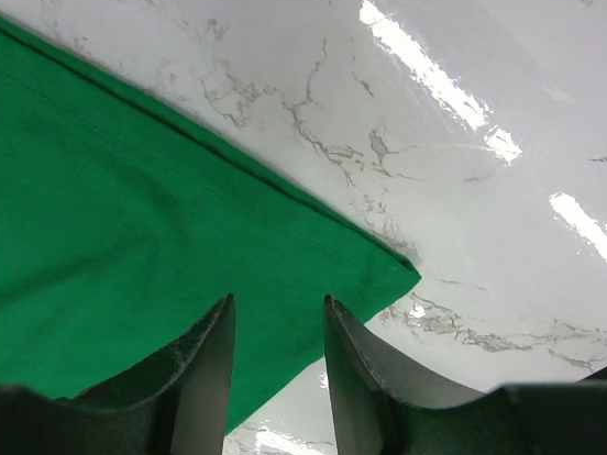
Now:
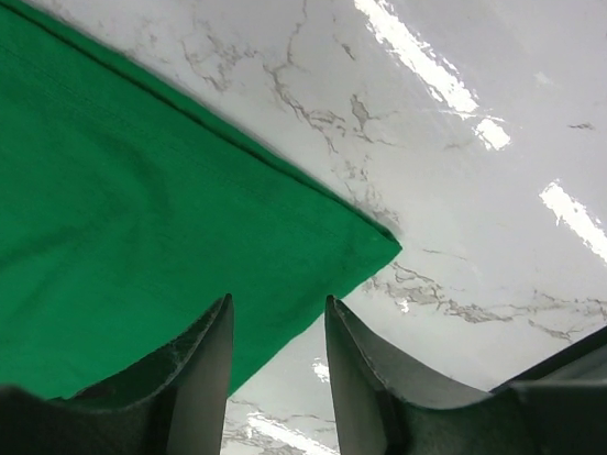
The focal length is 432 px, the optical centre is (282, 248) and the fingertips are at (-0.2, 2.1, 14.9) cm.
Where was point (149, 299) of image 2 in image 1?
[164, 326]
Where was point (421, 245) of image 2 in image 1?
[439, 276]
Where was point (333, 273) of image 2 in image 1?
[351, 301]
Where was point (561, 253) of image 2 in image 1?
[582, 282]
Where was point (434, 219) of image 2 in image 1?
[453, 249]
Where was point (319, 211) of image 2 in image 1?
[337, 241]
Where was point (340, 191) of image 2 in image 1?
[358, 223]
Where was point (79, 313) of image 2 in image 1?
[93, 340]
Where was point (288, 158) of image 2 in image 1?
[307, 190]
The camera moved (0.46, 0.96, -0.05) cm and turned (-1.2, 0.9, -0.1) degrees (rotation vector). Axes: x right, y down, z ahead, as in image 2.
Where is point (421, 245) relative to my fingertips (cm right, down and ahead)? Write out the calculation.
In image 1: (439, 276)
Lens distortion: small
Without the rotation = (439, 276) rotated by (1.2, -0.9, 0.1) degrees = (431, 267)
Shift in y = 267 - 245 = 22 px
Pixels from centre = 267 - 248 = 19 px
Depth = (focal length · move down - pixels from centre · move ahead) / shift = (432 · 0.96 - 19 · (-0.05)) / 22 = (414.72 - (-0.95)) / 22 = 415.67 / 22 = 18.9 cm
Right of the camera = (x - centre x) · depth / focal length = (421 - 282) · 18.9 / 432 = 6.1 cm
Down from the camera = (y - centre y) · depth / focal length = (245 - 248) · 18.9 / 432 = -0.1 cm
From the fingertips = (right, down, depth) - fingertips = (6.1, -0.1, 18.9) - (-0.2, 2.1, 14.9) = (6.3, -2.2, 4.0) cm
Between the fingers? no
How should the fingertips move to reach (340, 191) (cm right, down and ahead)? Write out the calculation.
In image 1: (358, 223)
Lens distortion: small
Without the rotation = (358, 223) rotated by (1.2, -0.9, 0.1) degrees = (351, 214)
Shift in y = 214 - 191 = 23 px
Pixels from centre = 214 - 248 = -34 px
Depth = (focal length · move down - pixels from centre · move ahead) / shift = (432 · 0.96 - (-34) · (-0.05)) / 23 = (414.72 - 1.7) / 23 = 413.02 / 23 = 18.0 cm
Right of the camera = (x - centre x) · depth / focal length = (340 - 282) · 18.0 / 432 = 2.4 cm
Down from the camera = (y - centre y) · depth / focal length = (191 - 248) · 18.0 / 432 = -2.4 cm
From the fingertips = (right, down, depth) - fingertips = (2.4, -2.4, 18.0) - (-0.2, 2.1, 14.9) = (2.6, -4.5, 3.1) cm
Between the fingers? no
